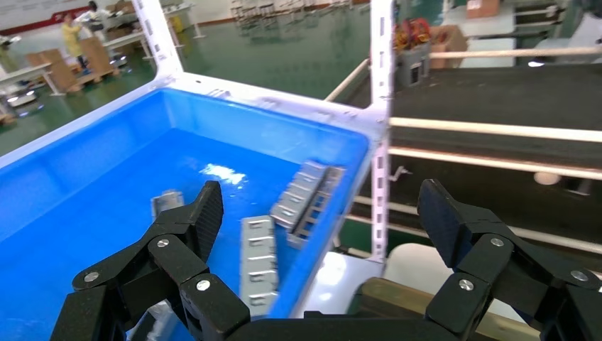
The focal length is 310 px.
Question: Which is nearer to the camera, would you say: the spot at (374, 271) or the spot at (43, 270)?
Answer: spot at (43, 270)

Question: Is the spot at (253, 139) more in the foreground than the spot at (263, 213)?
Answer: No

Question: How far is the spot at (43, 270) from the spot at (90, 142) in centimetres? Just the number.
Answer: 17.0

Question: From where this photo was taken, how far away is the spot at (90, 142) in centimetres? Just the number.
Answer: 41.2

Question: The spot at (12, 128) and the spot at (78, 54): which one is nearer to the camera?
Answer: spot at (12, 128)

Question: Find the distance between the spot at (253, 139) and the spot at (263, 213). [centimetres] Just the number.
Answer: 13.9

